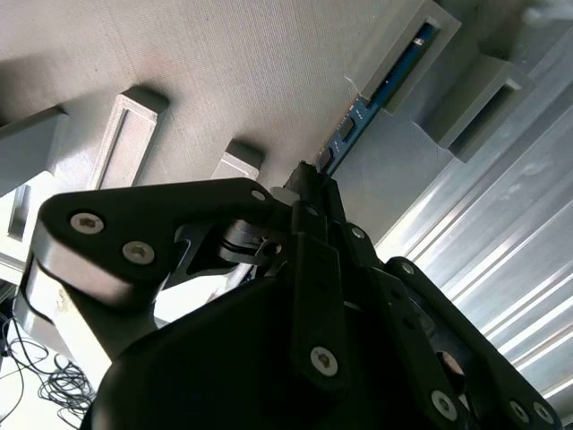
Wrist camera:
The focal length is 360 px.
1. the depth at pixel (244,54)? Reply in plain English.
Depth: 14.0 centimeters.
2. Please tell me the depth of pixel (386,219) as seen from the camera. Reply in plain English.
About 17.9 centimeters.
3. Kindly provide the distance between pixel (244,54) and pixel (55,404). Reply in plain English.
That's roughly 198.5 centimeters.
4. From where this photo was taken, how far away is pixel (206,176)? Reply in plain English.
The camera is 16.8 centimeters from pixel (206,176).
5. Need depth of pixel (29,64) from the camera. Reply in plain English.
14.7 centimeters or so.
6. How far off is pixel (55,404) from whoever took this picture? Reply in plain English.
The depth is 157.2 centimeters.
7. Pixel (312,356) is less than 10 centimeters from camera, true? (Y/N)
Y
